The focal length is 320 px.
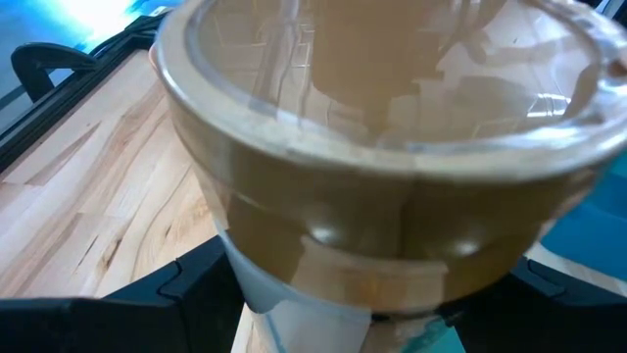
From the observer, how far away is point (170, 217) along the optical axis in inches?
11.43

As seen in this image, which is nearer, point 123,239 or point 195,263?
point 195,263

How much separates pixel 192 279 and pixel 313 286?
0.03 metres

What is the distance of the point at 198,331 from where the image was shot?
0.06 meters

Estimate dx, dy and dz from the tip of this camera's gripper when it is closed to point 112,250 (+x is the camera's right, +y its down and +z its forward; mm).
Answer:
(-179, 40, 153)

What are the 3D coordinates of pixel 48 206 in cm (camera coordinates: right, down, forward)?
(-24.4, 2.4, 28.7)

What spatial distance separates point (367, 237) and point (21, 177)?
39.3 cm

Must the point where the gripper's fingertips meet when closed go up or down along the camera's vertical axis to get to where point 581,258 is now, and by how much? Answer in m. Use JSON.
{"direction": "down", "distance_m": 0.050}

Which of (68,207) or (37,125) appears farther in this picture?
(37,125)

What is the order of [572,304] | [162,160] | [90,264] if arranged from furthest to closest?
[162,160] → [90,264] → [572,304]

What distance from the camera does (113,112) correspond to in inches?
15.39

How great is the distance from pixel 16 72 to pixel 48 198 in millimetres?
242

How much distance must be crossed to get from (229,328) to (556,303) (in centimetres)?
7.2

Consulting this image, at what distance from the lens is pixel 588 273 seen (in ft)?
0.91

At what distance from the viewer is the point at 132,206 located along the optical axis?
295 mm

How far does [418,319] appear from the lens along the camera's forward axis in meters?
0.07

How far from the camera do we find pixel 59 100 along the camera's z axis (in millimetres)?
380

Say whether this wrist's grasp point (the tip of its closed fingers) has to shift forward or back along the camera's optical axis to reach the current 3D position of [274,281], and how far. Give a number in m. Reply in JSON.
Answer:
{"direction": "back", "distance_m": 0.044}

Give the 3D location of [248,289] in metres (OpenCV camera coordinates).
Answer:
(-0.017, 0.028, 0.080)

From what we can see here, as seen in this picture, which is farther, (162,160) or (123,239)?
(162,160)

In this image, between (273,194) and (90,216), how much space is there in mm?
307

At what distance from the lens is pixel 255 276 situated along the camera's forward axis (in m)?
0.07

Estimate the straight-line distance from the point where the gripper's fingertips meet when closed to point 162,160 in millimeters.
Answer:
292

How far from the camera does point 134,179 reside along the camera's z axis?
31.7 cm

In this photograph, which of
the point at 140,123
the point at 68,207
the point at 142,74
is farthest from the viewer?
the point at 142,74

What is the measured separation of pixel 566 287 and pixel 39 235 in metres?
0.35

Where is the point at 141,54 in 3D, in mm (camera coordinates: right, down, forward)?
(-275, -198, 498)
